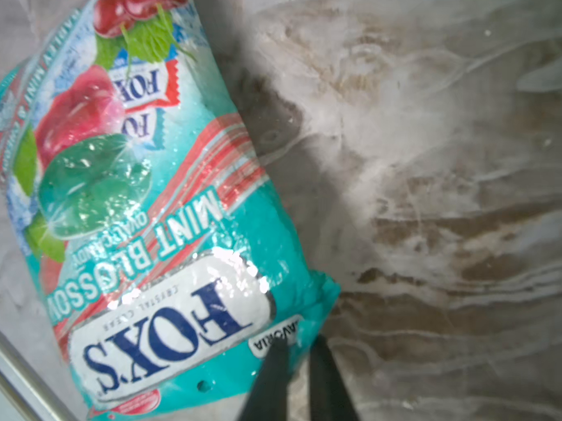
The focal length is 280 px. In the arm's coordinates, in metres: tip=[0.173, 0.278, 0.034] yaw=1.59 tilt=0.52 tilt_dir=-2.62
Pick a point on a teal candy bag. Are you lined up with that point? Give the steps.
Teal candy bag: pixel (172, 275)
Where the gripper would land: (301, 351)
Offset right in the image ≈ -0.038 m
Offset up in the image ≈ 0.027 m
Image right, in the arm's axes = (cos(yaw), sin(yaw)) = (cos(1.59), sin(1.59)) = (-0.019, 1.000)
Image up, in the arm's axes = (-sin(yaw), cos(yaw)) = (-1.000, -0.019)
Move = offset right × image right + offset up × image up = -0.038 × (-0.019, 1.000) + 0.027 × (-1.000, -0.019) = (-0.026, -0.039) m
Target = tip + move = (0.173, 0.278) + (-0.026, -0.039) = (0.147, 0.239) m
Distance to move = √((-0.026)² + (-0.039)²) = 0.047 m
Lined up (within 0.02 m)? 0.047 ≥ 0.02, so no
